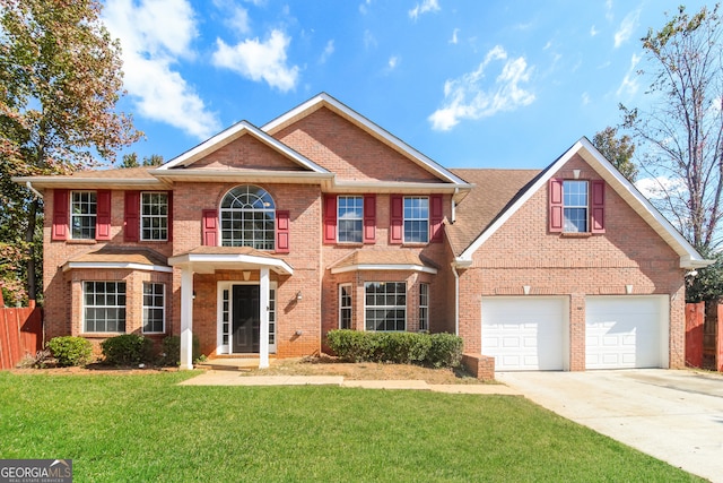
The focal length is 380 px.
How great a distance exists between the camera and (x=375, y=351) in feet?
36.9

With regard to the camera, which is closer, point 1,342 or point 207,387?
point 207,387

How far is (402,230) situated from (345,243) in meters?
2.13

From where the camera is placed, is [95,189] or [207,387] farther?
[95,189]

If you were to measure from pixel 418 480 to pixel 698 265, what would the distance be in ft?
40.7

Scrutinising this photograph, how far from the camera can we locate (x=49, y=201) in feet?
42.7

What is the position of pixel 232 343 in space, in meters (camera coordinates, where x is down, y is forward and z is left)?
(3.38, 12.56, 4.29)

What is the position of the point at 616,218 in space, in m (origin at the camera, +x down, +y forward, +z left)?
(-0.73, 12.16, -8.19)

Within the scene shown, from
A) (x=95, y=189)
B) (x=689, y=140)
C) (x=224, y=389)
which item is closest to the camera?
(x=224, y=389)

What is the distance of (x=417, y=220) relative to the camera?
13.8 m

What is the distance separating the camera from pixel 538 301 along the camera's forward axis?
39.4ft

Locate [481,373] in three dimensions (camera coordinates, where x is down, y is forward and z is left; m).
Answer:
(3.53, 10.09, -3.21)

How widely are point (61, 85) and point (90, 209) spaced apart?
25.0 ft

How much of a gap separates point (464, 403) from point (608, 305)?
754 cm

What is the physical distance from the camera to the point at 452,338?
36.1ft

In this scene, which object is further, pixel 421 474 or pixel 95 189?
pixel 95 189

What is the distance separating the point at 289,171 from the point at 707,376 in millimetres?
14061

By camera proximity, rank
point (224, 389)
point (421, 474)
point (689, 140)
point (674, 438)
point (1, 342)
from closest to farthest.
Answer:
1. point (421, 474)
2. point (674, 438)
3. point (224, 389)
4. point (1, 342)
5. point (689, 140)

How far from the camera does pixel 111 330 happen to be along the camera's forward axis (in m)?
12.0

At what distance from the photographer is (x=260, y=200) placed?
12.5 meters

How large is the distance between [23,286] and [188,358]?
10.3 meters

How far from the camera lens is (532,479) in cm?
439

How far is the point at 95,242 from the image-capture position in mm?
12969
